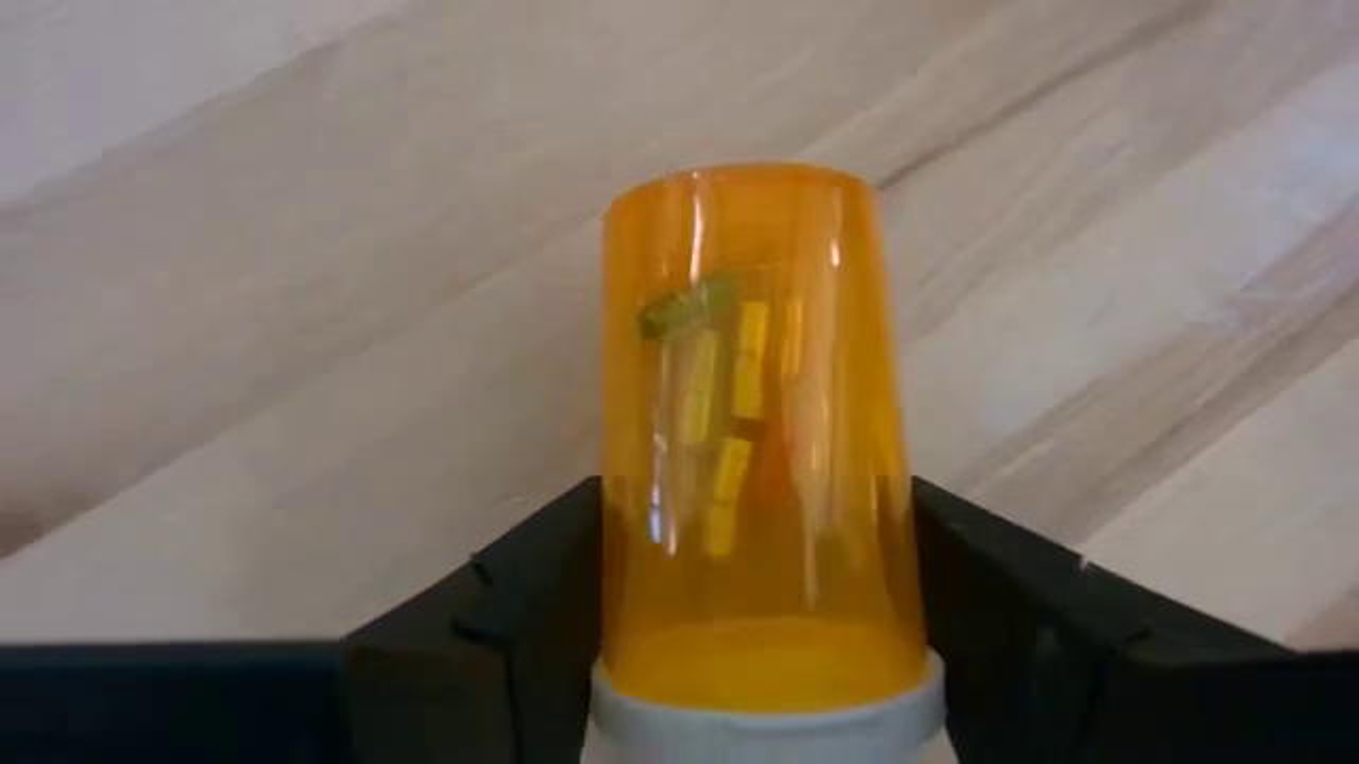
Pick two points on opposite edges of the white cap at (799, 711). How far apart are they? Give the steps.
True size ≈ 4.1 cm
Endpoints: (595, 720), (943, 706)
Size in the image = √((943 − 595)² + (720 − 706)²) = 348 px
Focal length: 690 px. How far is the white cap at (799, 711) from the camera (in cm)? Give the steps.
Distance from the camera = focal length × true size ÷ size in the image = 690 × 4.1 ÷ 348 = 8.1 cm
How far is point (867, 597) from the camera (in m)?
0.080
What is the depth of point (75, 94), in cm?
10.7
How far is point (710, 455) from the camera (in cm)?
8.1
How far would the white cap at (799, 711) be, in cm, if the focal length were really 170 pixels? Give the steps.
Distance from the camera = focal length × true size ÷ size in the image = 170 × 4.1 ÷ 348 = 2.0 cm
